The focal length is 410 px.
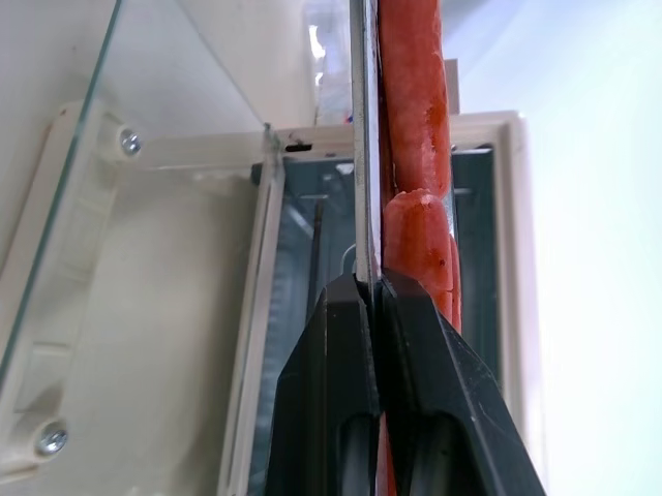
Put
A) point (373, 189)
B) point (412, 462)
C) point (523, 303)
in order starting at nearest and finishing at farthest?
point (412, 462)
point (373, 189)
point (523, 303)

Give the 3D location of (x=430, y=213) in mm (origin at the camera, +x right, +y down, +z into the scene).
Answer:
(27, -9, 104)

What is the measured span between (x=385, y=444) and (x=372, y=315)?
2.3 centimetres

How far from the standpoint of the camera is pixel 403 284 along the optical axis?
80 millimetres

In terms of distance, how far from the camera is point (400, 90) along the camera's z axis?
11.1 cm

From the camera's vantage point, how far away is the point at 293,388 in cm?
6.3

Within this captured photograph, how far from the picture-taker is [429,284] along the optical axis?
0.100m

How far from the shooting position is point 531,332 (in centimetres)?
21.3

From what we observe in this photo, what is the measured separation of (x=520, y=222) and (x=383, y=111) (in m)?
0.146

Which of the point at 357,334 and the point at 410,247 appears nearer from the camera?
the point at 357,334

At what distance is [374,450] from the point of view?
0.061 m

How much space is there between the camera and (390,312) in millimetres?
71

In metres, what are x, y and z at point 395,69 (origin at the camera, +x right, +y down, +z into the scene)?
(0.019, -0.049, 0.111)

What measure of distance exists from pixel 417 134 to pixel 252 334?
0.180 m

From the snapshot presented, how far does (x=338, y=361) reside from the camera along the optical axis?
64 millimetres

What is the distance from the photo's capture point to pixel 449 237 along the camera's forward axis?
0.353ft

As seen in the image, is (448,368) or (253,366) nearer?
(448,368)

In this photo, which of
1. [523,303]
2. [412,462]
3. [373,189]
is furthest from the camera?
[523,303]

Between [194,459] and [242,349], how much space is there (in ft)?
0.307

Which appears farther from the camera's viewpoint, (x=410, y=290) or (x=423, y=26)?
(x=423, y=26)

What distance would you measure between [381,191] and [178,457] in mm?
242

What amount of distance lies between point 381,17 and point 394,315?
3.40 inches

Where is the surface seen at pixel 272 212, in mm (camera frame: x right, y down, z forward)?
(-35, -24, 272)
